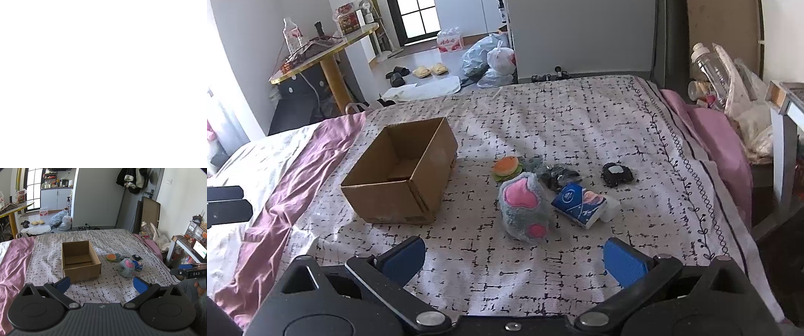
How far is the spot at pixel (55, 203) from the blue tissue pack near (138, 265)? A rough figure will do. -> 276 cm
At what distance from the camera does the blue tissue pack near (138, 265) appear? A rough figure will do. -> 53 cm
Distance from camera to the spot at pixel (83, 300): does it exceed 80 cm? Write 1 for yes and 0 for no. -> 0
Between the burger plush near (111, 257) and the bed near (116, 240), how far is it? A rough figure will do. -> 27 cm
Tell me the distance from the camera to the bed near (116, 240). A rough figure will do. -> 79 cm
